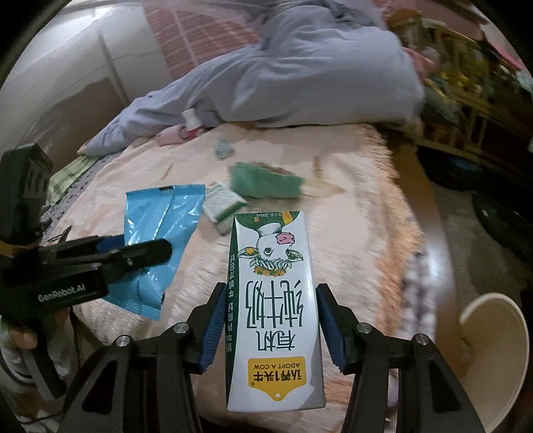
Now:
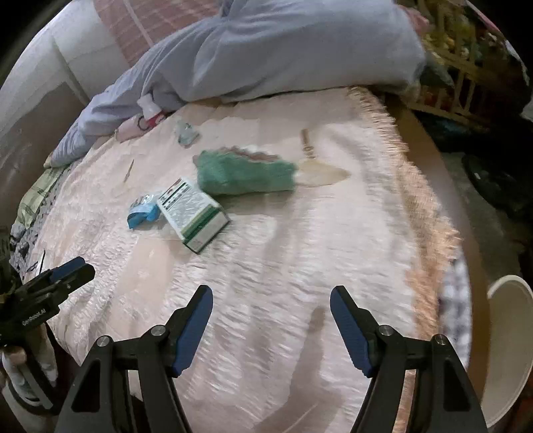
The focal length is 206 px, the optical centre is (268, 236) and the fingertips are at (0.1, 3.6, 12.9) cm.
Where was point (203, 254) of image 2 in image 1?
[228, 235]
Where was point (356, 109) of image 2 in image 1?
[360, 142]
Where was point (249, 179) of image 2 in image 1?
[270, 186]
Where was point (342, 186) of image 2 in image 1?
[338, 199]
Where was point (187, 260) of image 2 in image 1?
[214, 240]
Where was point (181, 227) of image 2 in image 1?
[214, 214]
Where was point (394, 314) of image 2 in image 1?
[364, 287]
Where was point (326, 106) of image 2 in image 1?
[337, 138]
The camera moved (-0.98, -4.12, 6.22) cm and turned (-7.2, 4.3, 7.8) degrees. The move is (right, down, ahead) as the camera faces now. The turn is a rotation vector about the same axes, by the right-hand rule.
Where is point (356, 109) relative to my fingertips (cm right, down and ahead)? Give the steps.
Match in image 1: (360, 142)
Lens distortion: too large to triangulate
Depth by eye ≈ 20.9 cm
Right of the camera ≈ 11.4 cm
Down from the camera ≈ -16.2 cm
From the fingertips = (right, down, depth) − fingertips = (11.4, -16.2, 20.9) − (0.1, 3.6, 12.9) = (11.3, -19.8, 8.0) cm
Between the fingers? no
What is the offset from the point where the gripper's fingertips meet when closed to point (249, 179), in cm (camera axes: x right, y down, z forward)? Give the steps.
Match in image 1: (270, 186)
Lens distortion: small
With the camera's turn undone = (270, 186) rotated by (7.2, -4.3, -7.8) degrees = (245, 159)
Parallax in y = 159 − 179 = -20 px
Pixels from centre = 159 − 236 = -77 px
Depth = (focal length × move down − pixels from centre × move ahead) ÷ parallax = (206 × (-4.12) − (-77) × 6.22) ÷ (-20) = (-848.72 − (-478.94)) ÷ (-20) = -369.78 ÷ (-20) = 18.5 cm
Right of the camera = (x − centre x) × depth ÷ focal length = (249 − 268) × 18.5 ÷ 206 = -1.7 cm
Down from the camera = (y − centre y) × depth ÷ focal length = (179 − 236) × 18.5 ÷ 206 = -5.1 cm
From the fingertips = (right, down, depth) − fingertips = (-1.7, -5.1, 18.5) − (0.1, 3.6, 12.9) = (-1.8, -8.7, 5.6) cm
Between the fingers? no
